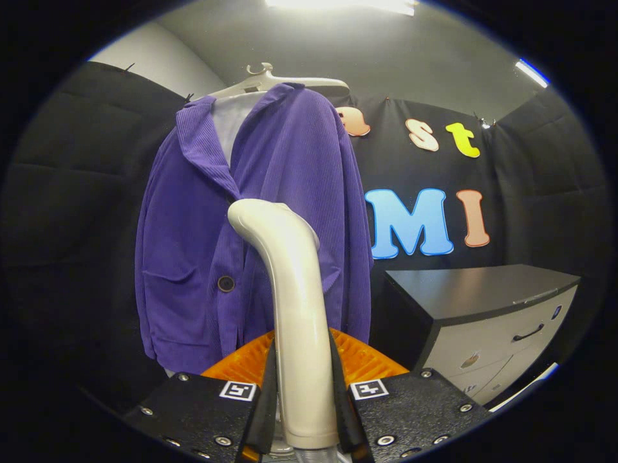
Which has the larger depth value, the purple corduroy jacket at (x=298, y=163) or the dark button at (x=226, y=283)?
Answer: The purple corduroy jacket
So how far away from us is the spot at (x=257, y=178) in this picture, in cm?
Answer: About 27.8 cm
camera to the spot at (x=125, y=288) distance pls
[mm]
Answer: About 570 mm
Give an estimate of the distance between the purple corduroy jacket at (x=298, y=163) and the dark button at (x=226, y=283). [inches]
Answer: About 8.3 in
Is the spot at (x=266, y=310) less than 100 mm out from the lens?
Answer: No
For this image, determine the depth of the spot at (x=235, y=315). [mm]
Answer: About 230 mm
